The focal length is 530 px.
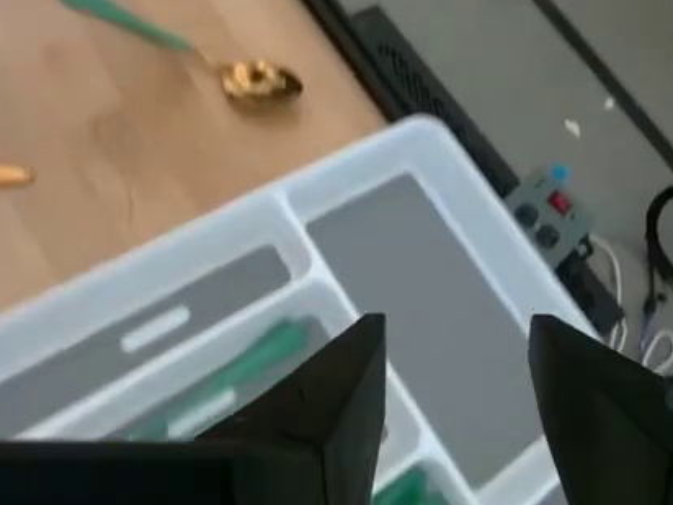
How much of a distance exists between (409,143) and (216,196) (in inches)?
5.48

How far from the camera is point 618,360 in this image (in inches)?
3.06

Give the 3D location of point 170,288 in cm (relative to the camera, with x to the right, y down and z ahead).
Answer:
(-10.3, 2.3, 35.1)

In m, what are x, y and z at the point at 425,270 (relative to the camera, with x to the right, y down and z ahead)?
(0.064, 0.013, 0.370)

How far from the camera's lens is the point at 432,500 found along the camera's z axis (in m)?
0.313

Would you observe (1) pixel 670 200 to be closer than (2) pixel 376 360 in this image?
No

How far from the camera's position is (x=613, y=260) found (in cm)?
134.4

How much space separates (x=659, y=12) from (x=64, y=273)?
203.4 centimetres

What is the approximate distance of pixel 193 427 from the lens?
12.84 inches

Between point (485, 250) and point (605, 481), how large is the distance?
30.5 cm

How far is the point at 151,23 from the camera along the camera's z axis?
0.417 meters

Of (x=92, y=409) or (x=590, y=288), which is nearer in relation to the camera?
(x=92, y=409)

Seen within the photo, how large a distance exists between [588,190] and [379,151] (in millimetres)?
1255

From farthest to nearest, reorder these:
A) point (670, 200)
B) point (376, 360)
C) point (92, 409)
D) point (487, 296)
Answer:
point (670, 200)
point (487, 296)
point (92, 409)
point (376, 360)

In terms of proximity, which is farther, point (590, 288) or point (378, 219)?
point (590, 288)

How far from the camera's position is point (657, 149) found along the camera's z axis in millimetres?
1485

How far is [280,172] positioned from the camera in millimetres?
389

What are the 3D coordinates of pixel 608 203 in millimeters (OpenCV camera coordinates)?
(768, -138, 1403)

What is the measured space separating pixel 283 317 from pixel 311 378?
26.9 centimetres

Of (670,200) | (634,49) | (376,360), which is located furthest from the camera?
(634,49)

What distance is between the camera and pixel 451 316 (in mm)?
361

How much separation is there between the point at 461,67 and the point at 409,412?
4.568 feet

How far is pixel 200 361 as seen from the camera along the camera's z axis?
0.330 m
